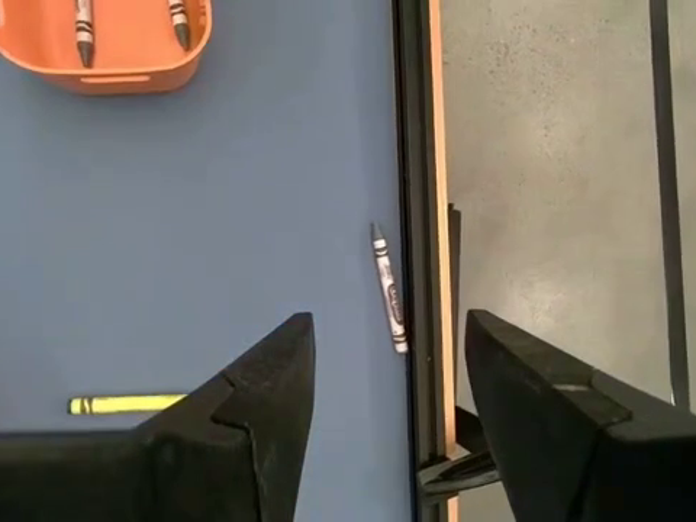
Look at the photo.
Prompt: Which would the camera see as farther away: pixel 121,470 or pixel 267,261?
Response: Pixel 267,261 is further away.

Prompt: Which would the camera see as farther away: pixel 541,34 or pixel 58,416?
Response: Pixel 541,34 is further away.

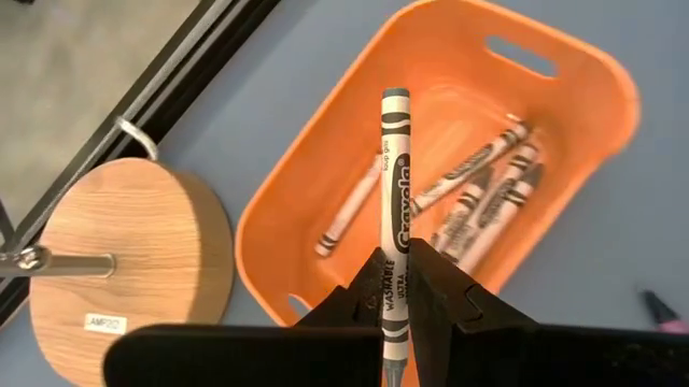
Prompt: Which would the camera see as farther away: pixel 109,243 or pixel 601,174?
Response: Pixel 109,243 is further away.

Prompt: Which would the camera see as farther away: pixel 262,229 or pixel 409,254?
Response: Pixel 262,229 is further away.

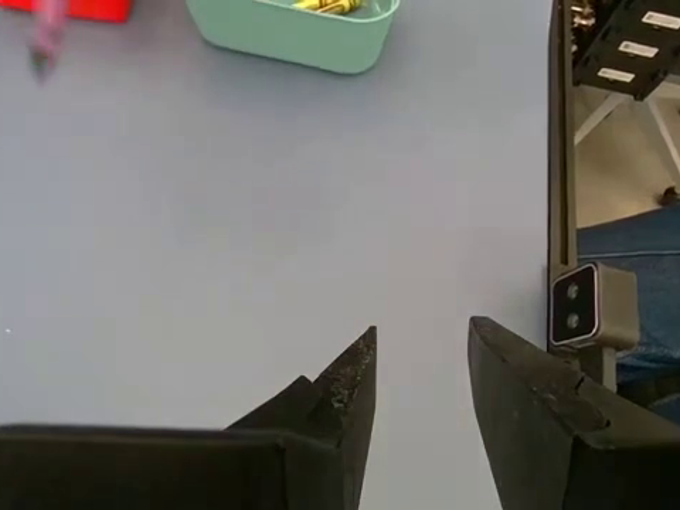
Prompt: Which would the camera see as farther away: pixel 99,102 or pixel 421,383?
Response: Pixel 99,102 is further away.

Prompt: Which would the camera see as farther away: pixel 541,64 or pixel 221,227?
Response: Pixel 541,64 is further away.

